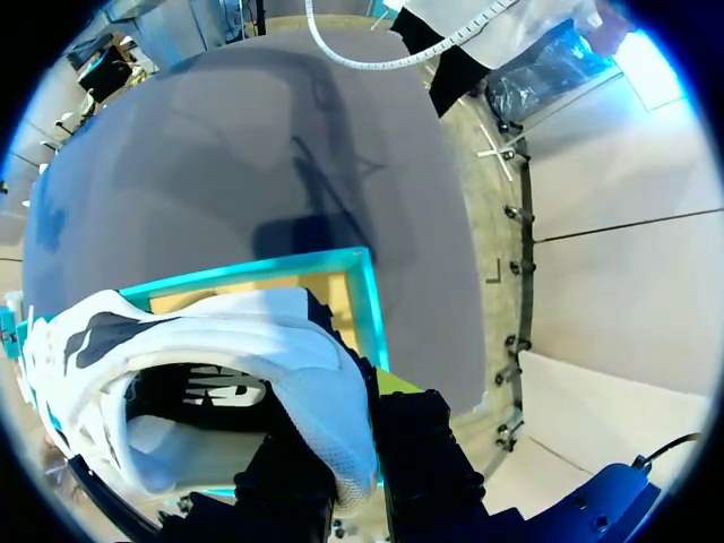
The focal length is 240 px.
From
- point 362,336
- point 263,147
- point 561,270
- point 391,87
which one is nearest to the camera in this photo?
point 362,336

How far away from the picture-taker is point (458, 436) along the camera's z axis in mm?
1262

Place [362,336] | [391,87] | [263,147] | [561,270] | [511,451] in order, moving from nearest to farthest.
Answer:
[362,336] → [263,147] → [391,87] → [561,270] → [511,451]

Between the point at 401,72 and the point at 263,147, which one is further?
the point at 401,72

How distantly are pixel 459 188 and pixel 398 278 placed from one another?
0.217 meters

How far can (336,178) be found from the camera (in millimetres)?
366

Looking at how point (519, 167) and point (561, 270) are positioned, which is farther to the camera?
point (519, 167)

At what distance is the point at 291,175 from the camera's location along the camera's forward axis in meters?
0.353

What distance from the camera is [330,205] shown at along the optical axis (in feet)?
1.192

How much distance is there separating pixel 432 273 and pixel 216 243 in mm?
358

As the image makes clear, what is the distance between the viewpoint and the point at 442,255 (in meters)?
0.394

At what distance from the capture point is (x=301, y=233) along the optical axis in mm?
354

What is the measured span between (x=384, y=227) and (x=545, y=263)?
134.0cm

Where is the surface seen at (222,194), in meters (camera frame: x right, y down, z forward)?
(-0.228, -0.138, 0.332)

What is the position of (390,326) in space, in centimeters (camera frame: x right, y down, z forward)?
(4.9, 7.8, 37.5)

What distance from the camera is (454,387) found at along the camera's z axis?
395mm

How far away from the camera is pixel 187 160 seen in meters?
0.319

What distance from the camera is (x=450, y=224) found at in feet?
1.311

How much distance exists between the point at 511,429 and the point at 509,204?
1667 millimetres

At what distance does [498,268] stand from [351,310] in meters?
1.303

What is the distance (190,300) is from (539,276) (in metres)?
1.647

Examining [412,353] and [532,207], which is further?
[532,207]

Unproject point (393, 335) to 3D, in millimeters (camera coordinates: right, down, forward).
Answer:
(53, 94, 376)
